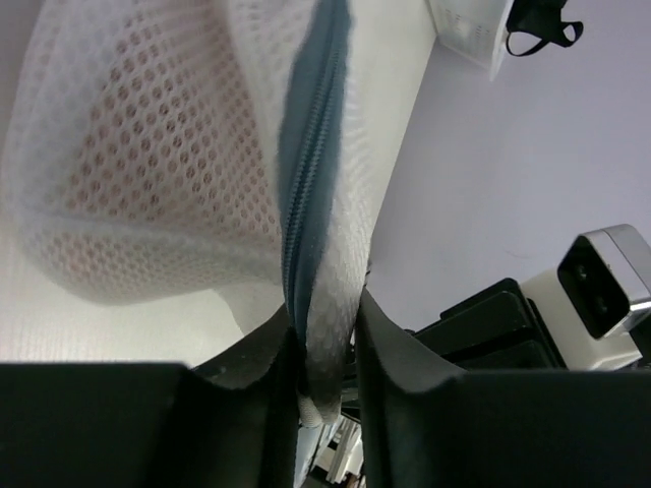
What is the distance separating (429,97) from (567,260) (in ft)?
1.815

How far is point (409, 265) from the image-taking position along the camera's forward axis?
765mm

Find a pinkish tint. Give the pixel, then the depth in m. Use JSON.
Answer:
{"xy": [153, 122], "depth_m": 0.155}

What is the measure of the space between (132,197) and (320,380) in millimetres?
107

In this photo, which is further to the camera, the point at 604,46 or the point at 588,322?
the point at 604,46

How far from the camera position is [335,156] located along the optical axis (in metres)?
0.103

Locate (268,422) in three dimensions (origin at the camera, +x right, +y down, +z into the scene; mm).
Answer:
(-10, 27, 61)

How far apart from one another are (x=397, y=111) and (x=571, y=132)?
289 millimetres

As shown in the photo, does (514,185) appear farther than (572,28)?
Yes

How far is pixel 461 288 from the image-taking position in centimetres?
73.6

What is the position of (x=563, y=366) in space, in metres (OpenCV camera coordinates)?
(0.114, 0.059, 0.193)

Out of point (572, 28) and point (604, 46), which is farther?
point (604, 46)

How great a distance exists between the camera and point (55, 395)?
3.3 cm

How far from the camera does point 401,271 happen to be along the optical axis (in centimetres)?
77.5

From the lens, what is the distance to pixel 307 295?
106 millimetres

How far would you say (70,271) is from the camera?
6.43 inches

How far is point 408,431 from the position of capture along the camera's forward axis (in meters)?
0.052

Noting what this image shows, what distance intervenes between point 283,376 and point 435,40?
2.301 ft
